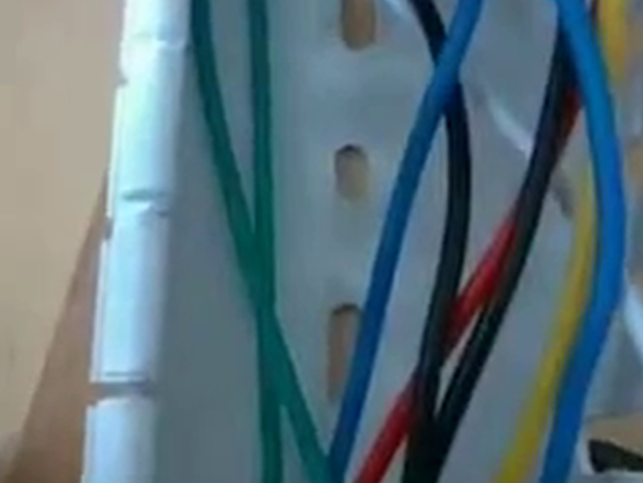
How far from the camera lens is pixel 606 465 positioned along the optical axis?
0.325 feet

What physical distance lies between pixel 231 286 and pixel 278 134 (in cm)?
2.2

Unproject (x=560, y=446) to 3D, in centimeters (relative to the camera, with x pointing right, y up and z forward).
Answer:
(2.8, -2.5, 10.8)

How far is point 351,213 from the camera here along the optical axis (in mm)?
118

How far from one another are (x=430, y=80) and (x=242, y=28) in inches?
1.03

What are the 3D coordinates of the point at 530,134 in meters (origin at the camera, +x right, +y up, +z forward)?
(0.027, 0.014, 0.122)

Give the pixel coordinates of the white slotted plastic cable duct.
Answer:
(166, 367)

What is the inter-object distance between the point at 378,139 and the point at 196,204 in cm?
2.6

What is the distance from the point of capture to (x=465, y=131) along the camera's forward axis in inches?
4.65

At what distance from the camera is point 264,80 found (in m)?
0.12

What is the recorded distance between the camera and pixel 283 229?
0.379 feet

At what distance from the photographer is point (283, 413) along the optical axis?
4.38 inches

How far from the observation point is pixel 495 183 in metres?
0.12

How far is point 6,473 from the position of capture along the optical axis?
10.9 centimetres

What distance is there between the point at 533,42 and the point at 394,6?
1.9 cm
